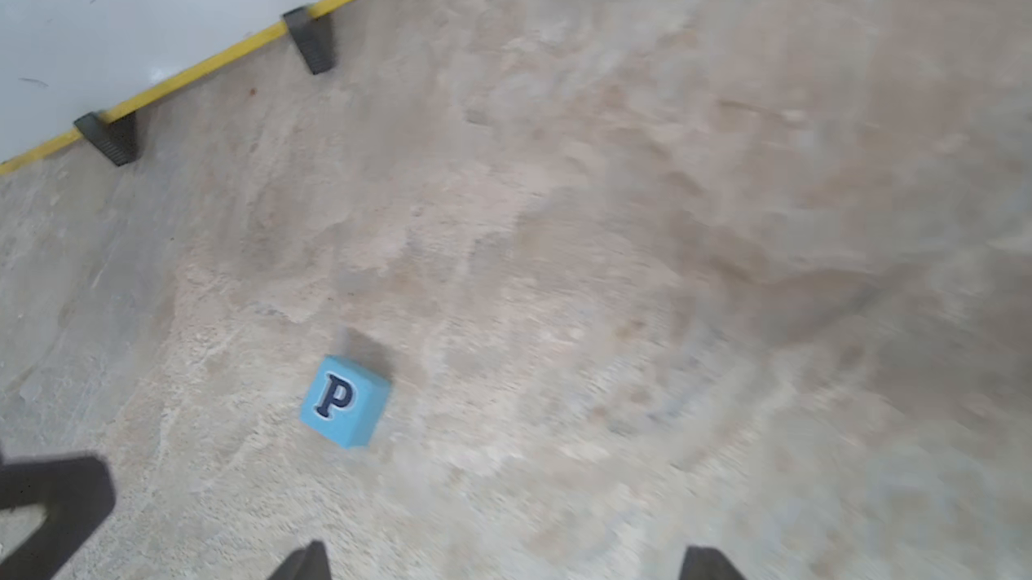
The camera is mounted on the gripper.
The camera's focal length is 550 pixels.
the block measured width - 33mm
depth reading for the block - 243mm
